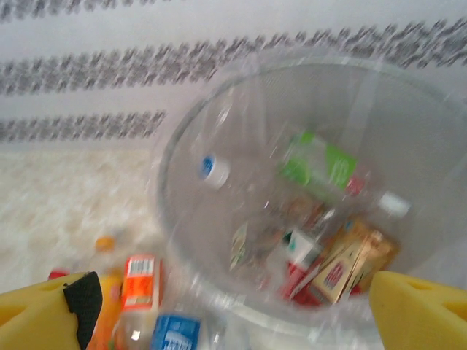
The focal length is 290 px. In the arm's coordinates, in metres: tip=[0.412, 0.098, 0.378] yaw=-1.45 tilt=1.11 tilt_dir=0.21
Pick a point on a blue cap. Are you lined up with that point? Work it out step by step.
Blue cap: at (209, 167)
Spot straight below the gripper: (261, 333)
Offset right in the picture ≈ -0.046 m
Offset up in the picture ≈ 0.154 m
Picture right, in the arm's axes = (cos(yaw), sin(yaw)) = (cos(-1.45), sin(-1.45)) = (0.121, -0.993)
Picture up, in the arm's axes = (-sin(yaw), cos(yaw)) = (0.993, 0.121)
Move = offset right * picture right + offset up * picture up = -0.046 * (0.121, -0.993) + 0.154 * (0.993, 0.121) = (0.147, 0.064) m
Target = tip + move = (0.412, 0.098) + (0.147, 0.064) = (0.559, 0.162) m
Length of the move = sqrt(0.147^2 + 0.064^2) = 0.160 m
Lined up (within 0.02 m)? 0.160 >= 0.02, so no
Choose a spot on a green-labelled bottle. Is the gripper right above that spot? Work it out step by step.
Green-labelled bottle: at (317, 162)
Spot straight below the gripper: (261, 333)
Offset right in the picture ≈ 0.069 m
Offset up in the picture ≈ 0.184 m
Picture right, in the arm's axes = (cos(yaw), sin(yaw)) = (cos(-1.45), sin(-1.45)) = (0.121, -0.993)
Picture up, in the arm's axes = (-sin(yaw), cos(yaw)) = (0.993, 0.121)
Move = offset right * picture right + offset up * picture up = 0.069 * (0.121, -0.993) + 0.184 * (0.993, 0.121) = (0.191, -0.046) m
Target = tip + move = (0.412, 0.098) + (0.191, -0.046) = (0.603, 0.052) m
Length of the move = sqrt(0.191^2 + (-0.046)^2) = 0.196 m
Lined up (within 0.02 m)? 0.196 >= 0.02, so no
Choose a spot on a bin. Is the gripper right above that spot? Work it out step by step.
Bin: at (182, 146)
Spot straight below the gripper: (261, 333)
Offset right in the picture ≈ -0.065 m
Offset up in the picture ≈ 0.157 m
Picture right, in the arm's axes = (cos(yaw), sin(yaw)) = (cos(-1.45), sin(-1.45)) = (0.121, -0.993)
Picture up, in the arm's axes = (-sin(yaw), cos(yaw)) = (0.993, 0.121)
Move = offset right * picture right + offset up * picture up = -0.065 * (0.121, -0.993) + 0.157 * (0.993, 0.121) = (0.148, 0.084) m
Target = tip + move = (0.412, 0.098) + (0.148, 0.084) = (0.560, 0.182) m
Length of the move = sqrt(0.148^2 + 0.084^2) = 0.170 m
Lined up (within 0.02 m)? 0.170 >= 0.02, so no
